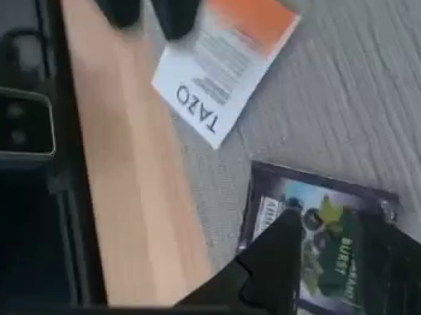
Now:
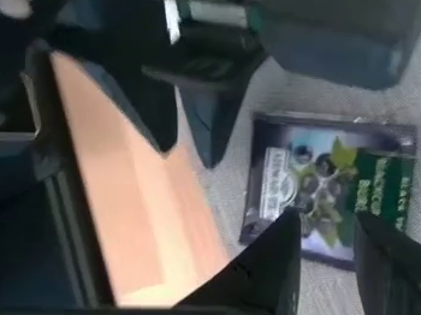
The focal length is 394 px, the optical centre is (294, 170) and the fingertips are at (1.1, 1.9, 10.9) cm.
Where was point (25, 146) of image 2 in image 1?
[41, 163]
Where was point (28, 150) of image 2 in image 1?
[43, 167]
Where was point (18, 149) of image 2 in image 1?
[34, 165]
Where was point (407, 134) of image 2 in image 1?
[389, 199]
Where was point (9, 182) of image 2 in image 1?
[22, 192]
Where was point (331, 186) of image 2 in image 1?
[316, 240]
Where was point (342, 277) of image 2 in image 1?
out of view
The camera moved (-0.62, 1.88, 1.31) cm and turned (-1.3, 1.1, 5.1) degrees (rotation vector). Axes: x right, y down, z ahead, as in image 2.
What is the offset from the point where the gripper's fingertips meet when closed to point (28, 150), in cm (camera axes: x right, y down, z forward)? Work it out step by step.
In image 1: (43, 167)
Lens distortion: small
Without the rotation = (43, 167) rotated by (1.3, -1.1, -5.1) degrees = (33, 181)
Parallax in y = 181 - 150 = 31 px
Pixels from centre = 181 - 170 = 11 px
Depth = (focal length × move down - pixels from centre × move ahead) / parallax = (394 × 1.88 - 11 × 1.31) / 31 = (740.72 - 14.41) / 31 = 726.31 / 31 = 23.4 cm
Right of the camera ≈ -16.0 cm
Down from the camera ≈ -1.2 cm
Offset = (right, down, depth) - fingertips = (-16.0, -1.2, 23.4) - (1.1, 1.9, 10.9) = (-17.1, -3.1, 12.5) cm
Between the fingers? no
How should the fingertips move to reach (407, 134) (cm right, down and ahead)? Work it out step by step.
In image 1: (389, 199)
Lens distortion: small
Without the rotation = (389, 199) rotated by (1.3, -1.1, -5.1) degrees = (383, 182)
Parallax in y = 182 - 134 = 48 px
Pixels from centre = 182 - 170 = 12 px
Depth = (focal length × move down - pixels from centre × move ahead) / parallax = (394 × 1.88 - 12 × 1.31) / 48 = (740.72 - 15.72) / 48 = 725 / 48 = 15.1 cm
Right of the camera = (x - centre x) × depth / focal length = (407 - 294) × 15.1 / 394 = 4.3 cm
Down from the camera = (y - centre y) × depth / focal length = (134 - 170) × 15.1 / 394 = -1.4 cm
Offset = (right, down, depth) - fingertips = (4.3, -1.4, 15.1) - (1.1, 1.9, 10.9) = (3.2, -3.3, 4.2) cm
Between the fingers? no
